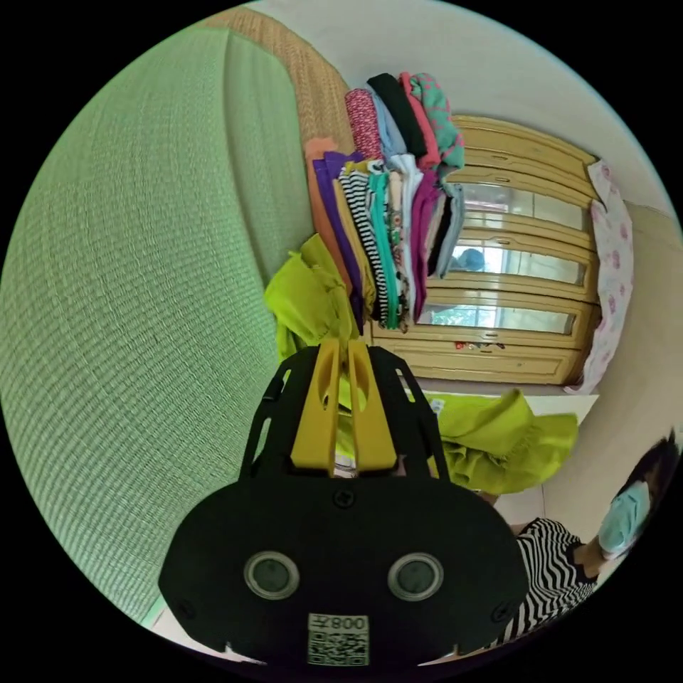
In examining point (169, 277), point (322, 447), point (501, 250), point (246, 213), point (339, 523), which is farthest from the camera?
point (501, 250)

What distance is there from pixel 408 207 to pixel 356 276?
0.199 metres

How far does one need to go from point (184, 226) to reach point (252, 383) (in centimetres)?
21.4

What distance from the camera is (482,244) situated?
1044 mm

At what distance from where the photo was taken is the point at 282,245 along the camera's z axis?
313mm

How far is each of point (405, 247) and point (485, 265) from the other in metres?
1.193

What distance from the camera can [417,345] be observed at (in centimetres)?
164.8

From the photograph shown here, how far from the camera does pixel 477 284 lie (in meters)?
1.216

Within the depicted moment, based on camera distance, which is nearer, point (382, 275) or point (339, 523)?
point (339, 523)

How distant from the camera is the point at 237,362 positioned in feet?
0.771

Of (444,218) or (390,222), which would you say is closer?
(390,222)

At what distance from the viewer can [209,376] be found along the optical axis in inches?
7.83

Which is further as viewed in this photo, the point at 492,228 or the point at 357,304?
the point at 492,228

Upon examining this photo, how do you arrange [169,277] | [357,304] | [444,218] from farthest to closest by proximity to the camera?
[444,218] > [357,304] > [169,277]

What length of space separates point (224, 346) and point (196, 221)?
15.2 cm

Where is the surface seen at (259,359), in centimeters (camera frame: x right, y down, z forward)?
(-11.9, 1.6, 26.9)

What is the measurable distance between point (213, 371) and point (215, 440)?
0.280 ft

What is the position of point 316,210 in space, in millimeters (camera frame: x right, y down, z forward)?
(-57, -297, 373)

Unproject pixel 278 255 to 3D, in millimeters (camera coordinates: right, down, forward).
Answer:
(-109, -156, 308)

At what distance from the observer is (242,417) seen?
0.241 metres

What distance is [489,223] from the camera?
942mm

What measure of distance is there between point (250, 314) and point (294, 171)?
1.049 ft

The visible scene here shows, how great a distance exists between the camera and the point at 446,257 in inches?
30.95
